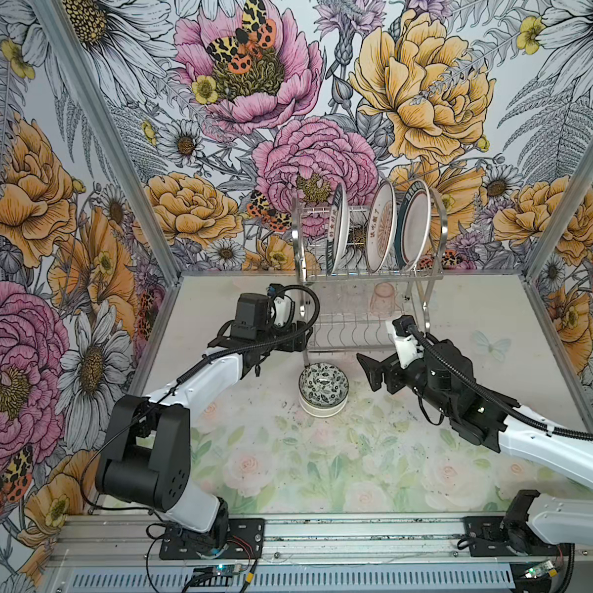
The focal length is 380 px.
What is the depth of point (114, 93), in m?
0.863
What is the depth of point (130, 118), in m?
0.906
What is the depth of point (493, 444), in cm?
56.3
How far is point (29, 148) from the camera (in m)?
0.693
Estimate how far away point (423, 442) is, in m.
0.884
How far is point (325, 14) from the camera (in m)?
0.767
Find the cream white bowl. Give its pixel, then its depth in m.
(332, 410), 0.861 m
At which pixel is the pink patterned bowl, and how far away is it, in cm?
(322, 384), 92.4 cm
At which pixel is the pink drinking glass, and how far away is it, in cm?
(381, 298), 103.1 cm
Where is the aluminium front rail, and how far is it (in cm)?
(290, 537), 76.6 cm
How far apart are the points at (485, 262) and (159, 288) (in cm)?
108.3
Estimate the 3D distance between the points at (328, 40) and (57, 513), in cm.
112.3
